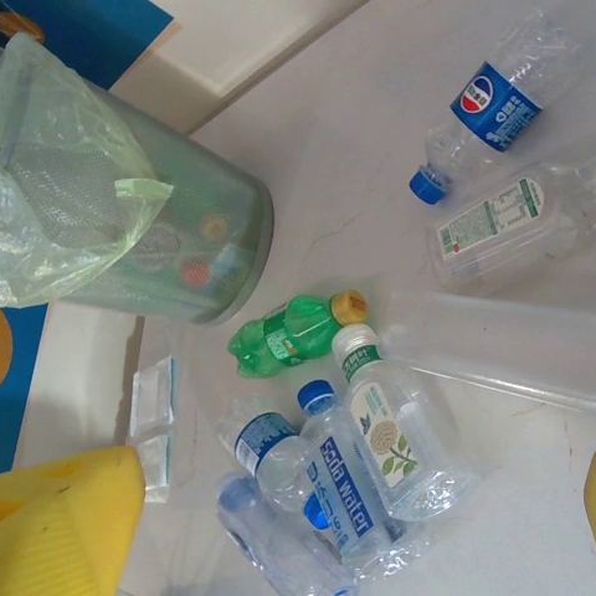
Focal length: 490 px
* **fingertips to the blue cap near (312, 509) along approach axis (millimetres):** 206
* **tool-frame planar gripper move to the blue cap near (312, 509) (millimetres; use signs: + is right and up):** -40, -258
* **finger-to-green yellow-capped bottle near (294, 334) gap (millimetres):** 348
